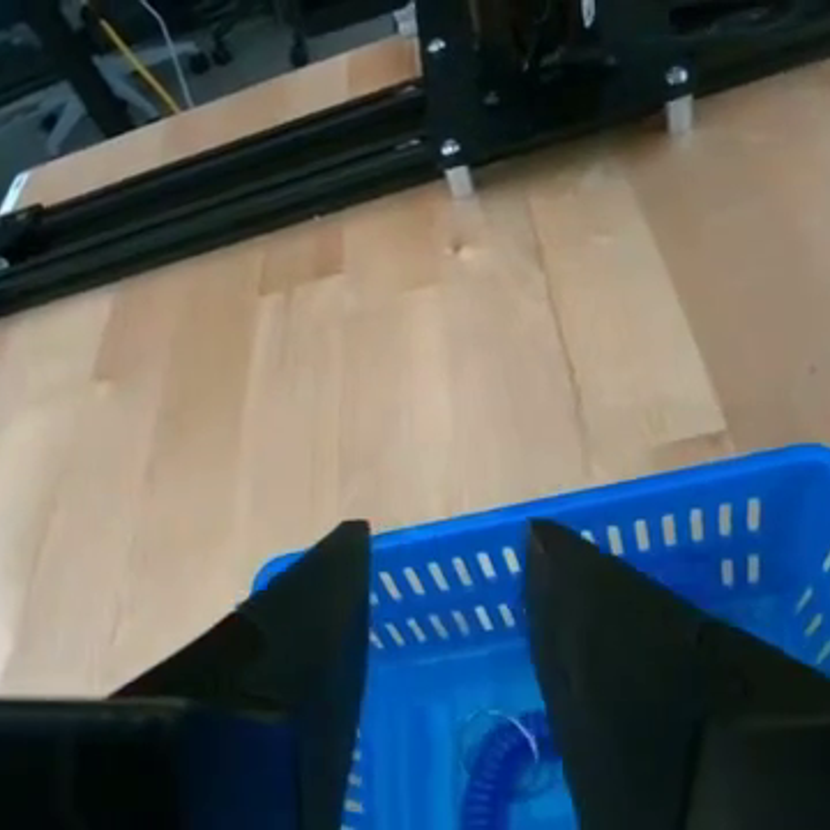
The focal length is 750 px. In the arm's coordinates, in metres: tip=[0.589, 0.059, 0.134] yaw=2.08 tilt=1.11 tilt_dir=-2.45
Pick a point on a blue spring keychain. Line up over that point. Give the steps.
Blue spring keychain: at (501, 750)
Going straight down, the gripper lands at: (586, 793)
Gap right in the picture: about -0.020 m
Gap up in the picture: about 0.011 m
Picture right, in the arm's axes = (cos(yaw), sin(yaw)) = (cos(2.08), sin(2.08)) = (-0.487, 0.873)
Picture up, in the arm's axes = (-sin(yaw), cos(yaw)) = (-0.873, -0.487)
Move = gap right * picture right + gap up * picture up = -0.020 * (-0.487, 0.873) + 0.011 * (-0.873, -0.487) = (0.000, -0.023) m
Goal = tip + move = (0.589, 0.059) + (0.000, -0.023) = (0.589, 0.036) m
Distance to move = sqrt(0.000^2 + (-0.023)^2) = 0.023 m
Lined up before the move (within 0.02 m)? 0.023 >= 0.02, so no
